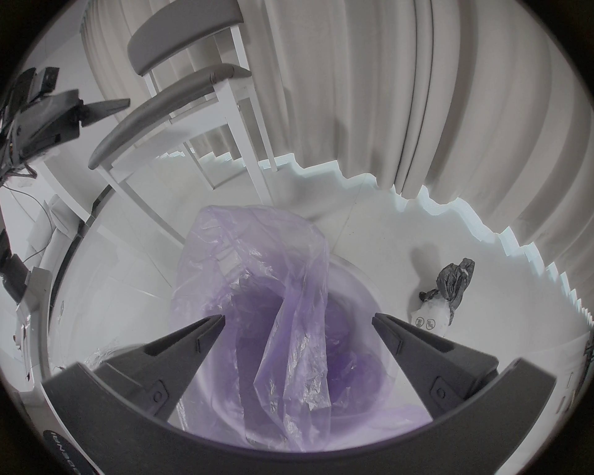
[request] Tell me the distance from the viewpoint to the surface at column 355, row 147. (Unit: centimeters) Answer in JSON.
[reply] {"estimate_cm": 47.6}
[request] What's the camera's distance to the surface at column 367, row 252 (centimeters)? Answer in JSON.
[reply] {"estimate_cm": 43.5}
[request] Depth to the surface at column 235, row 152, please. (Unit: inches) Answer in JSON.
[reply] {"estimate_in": 31.5}
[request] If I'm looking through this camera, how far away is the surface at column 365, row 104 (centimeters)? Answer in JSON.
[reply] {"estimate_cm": 36.4}
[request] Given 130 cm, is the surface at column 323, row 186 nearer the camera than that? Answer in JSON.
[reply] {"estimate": true}
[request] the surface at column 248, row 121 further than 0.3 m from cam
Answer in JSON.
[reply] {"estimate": true}
